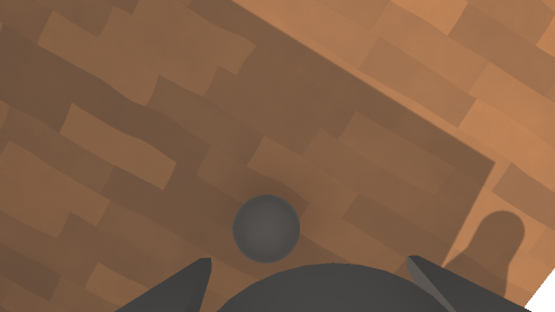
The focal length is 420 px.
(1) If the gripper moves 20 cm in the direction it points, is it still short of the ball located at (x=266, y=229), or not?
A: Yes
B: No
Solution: B
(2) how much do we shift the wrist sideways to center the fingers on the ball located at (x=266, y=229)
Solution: left 1.9 cm
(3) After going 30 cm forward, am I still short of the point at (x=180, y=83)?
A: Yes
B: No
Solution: B
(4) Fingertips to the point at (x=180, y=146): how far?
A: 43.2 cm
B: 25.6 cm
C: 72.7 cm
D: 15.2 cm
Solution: D
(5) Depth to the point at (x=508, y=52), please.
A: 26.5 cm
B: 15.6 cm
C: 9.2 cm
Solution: A
